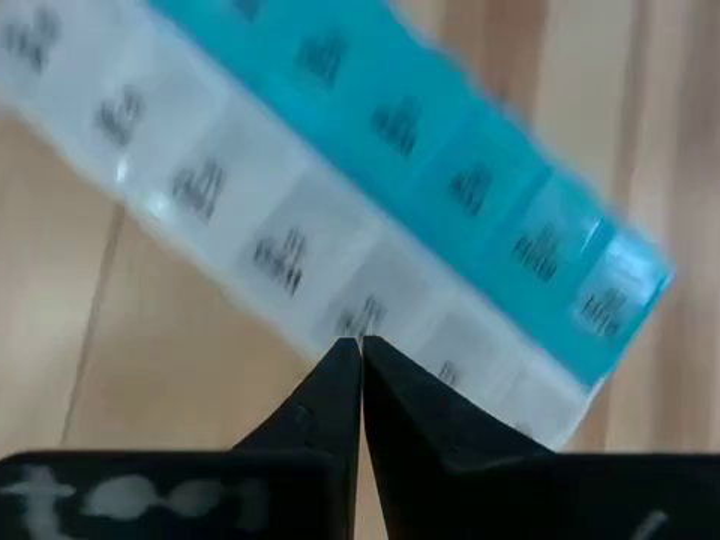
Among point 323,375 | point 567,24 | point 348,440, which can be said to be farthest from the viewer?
point 567,24

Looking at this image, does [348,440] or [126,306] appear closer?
[348,440]

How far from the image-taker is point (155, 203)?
0.403 feet

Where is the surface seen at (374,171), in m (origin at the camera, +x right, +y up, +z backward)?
(0.003, 0.026, -0.129)

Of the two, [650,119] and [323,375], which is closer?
[323,375]

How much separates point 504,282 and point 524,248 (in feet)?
0.04

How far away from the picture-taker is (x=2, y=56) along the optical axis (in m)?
0.14

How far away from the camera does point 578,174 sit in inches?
7.29

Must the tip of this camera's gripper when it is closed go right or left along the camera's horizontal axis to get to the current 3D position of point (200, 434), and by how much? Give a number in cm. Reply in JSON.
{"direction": "left", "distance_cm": 5.0}

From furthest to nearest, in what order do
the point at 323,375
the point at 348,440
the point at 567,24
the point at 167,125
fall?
the point at 567,24 > the point at 167,125 > the point at 323,375 > the point at 348,440

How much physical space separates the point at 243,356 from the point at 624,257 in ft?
0.38

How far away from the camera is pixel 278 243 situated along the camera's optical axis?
0.407 feet

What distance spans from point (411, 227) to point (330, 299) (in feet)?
0.09

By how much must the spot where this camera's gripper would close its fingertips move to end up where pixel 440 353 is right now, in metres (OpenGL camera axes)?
(0.020, -0.002, -0.020)

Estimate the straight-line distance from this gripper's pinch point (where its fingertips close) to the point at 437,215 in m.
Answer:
0.04

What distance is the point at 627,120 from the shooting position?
19.3 centimetres

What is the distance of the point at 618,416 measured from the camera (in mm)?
180

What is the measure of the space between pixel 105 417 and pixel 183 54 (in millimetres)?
105

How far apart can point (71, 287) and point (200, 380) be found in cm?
4.8

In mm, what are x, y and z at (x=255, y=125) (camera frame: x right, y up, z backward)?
(-27, 37, -124)

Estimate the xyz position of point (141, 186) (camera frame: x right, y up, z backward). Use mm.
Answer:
(-57, 22, -123)

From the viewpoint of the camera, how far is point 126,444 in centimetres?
13.8

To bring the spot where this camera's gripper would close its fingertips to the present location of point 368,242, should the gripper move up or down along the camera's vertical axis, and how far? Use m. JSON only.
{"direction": "up", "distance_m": 0.027}

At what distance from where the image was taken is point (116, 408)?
138mm

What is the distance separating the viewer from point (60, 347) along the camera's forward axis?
0.447 ft

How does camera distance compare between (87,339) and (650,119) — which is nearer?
(87,339)

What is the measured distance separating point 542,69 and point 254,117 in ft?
0.39
